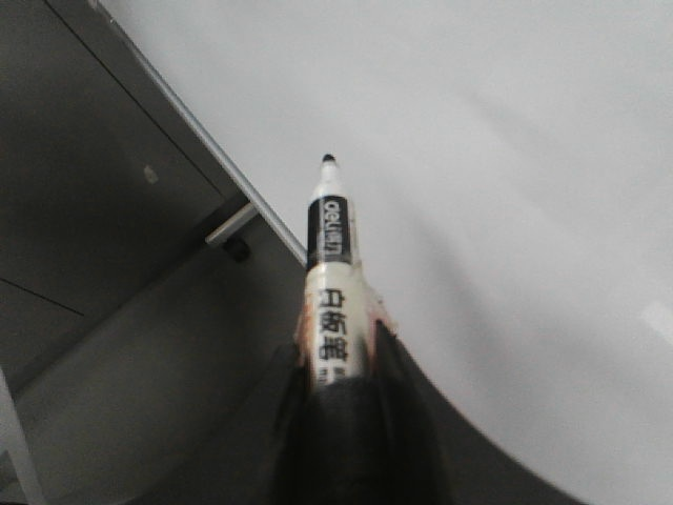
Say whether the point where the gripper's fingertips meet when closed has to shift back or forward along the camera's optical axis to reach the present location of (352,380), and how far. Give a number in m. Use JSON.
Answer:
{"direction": "back", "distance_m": 0.021}

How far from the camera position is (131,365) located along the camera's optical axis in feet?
4.129

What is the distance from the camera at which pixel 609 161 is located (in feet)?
0.686

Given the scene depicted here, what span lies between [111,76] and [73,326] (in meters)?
0.640

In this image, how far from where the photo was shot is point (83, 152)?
95.9 cm

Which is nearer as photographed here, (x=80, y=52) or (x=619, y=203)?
(x=619, y=203)

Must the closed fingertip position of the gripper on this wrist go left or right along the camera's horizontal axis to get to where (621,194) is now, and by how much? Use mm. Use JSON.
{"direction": "right", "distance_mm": 112}

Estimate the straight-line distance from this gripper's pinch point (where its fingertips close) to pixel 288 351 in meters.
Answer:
0.015

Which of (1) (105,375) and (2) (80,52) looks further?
(1) (105,375)

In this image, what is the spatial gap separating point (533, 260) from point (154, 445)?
1116 mm

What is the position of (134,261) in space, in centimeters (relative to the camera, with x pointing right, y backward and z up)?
(-47.4, -123.7, -5.0)

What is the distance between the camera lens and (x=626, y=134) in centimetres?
20.1

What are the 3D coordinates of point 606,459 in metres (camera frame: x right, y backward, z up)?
(0.133, -0.254, -0.106)

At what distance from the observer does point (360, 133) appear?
329 millimetres

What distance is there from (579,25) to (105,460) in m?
1.268

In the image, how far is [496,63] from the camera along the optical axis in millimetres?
236

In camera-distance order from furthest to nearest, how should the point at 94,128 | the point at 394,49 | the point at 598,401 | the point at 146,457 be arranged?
1. the point at 146,457
2. the point at 94,128
3. the point at 394,49
4. the point at 598,401

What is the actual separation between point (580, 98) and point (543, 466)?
201mm

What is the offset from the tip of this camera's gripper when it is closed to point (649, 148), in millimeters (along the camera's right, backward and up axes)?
(115, -79, 66)

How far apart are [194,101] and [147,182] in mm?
614

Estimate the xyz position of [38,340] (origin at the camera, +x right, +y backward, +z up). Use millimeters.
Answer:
(-676, -1199, -229)

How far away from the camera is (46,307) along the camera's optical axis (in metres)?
1.154

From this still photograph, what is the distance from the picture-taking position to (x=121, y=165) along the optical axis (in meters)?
1.035

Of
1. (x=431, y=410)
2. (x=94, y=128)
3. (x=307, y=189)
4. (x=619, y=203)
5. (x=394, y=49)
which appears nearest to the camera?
(x=431, y=410)

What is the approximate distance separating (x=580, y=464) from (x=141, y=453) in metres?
1.095

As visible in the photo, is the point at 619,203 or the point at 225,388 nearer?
the point at 619,203

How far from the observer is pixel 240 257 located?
1324 mm
